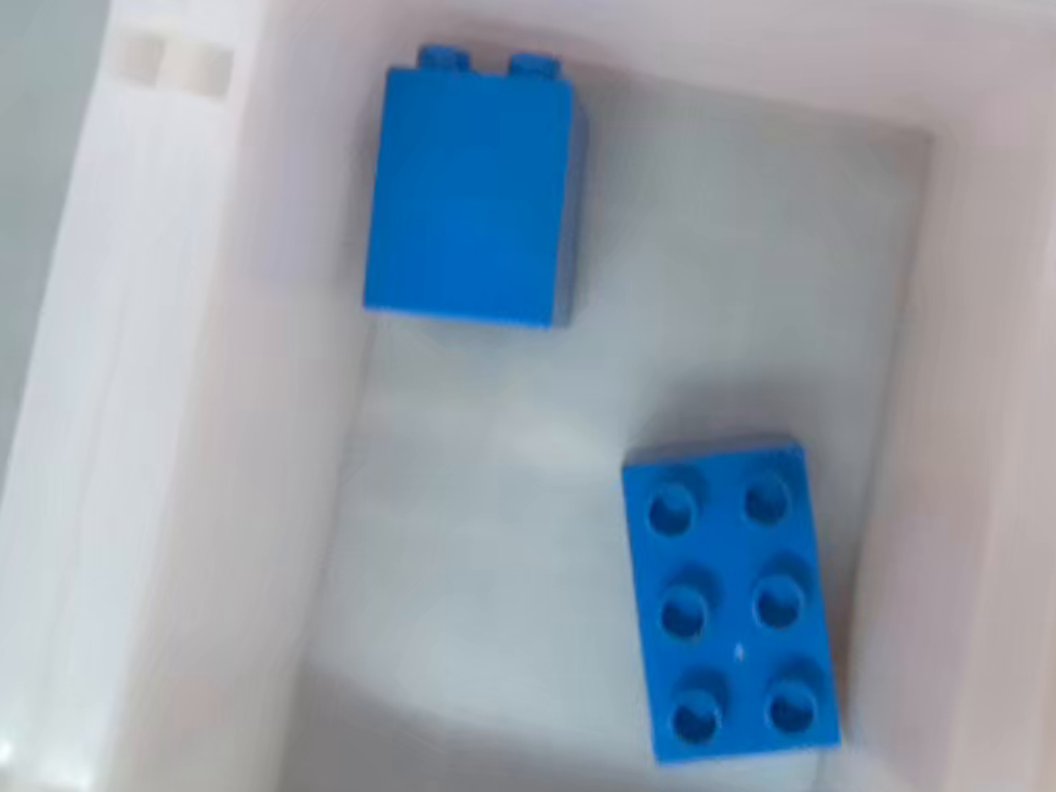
Planning a pinch grasp on the blue brick at (x=720, y=504): how wide is it?
[a] 0.03 m
[b] 0.05 m
a
Say the depth of the blue lego at (x=477, y=174).
[a] 0.27 m
[b] 0.18 m
b
Could you tell me whether the blue lego at (x=477, y=174) would fit into a gap 0.014 m wide?
[a] No
[b] Yes
a
What's the depth to the blue brick at (x=720, y=504)?
[a] 0.11 m
[b] 0.19 m
[c] 0.06 m
b
